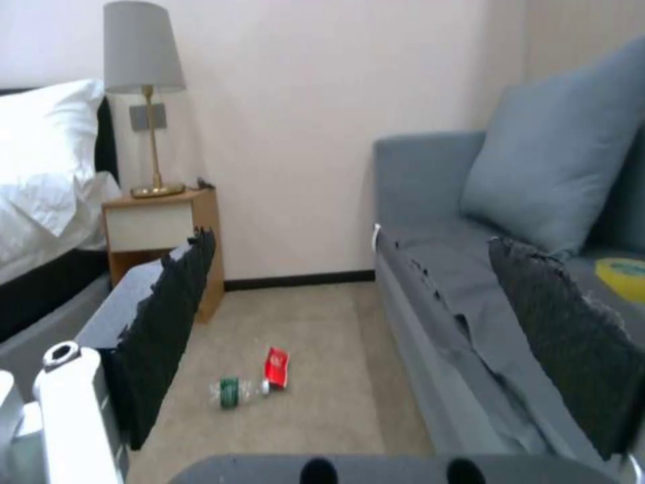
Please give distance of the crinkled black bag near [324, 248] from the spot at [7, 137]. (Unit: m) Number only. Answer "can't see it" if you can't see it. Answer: can't see it
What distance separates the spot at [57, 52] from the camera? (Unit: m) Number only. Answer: 1.60
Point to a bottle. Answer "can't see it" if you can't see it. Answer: [236, 390]
